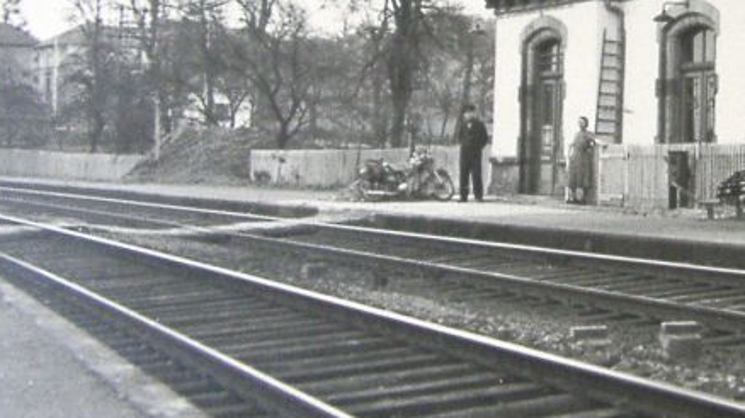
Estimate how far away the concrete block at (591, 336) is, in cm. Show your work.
Edge pixels: (568, 335), (609, 335)
Physical size ≈ 28.2 cm
Apparent size = 609 − 568 = 41 px
Focal length ≈ 1570 px
Depth = focal length × physical size / apparent size = 1570 × 28.2 / 41 = 1079.9 cm
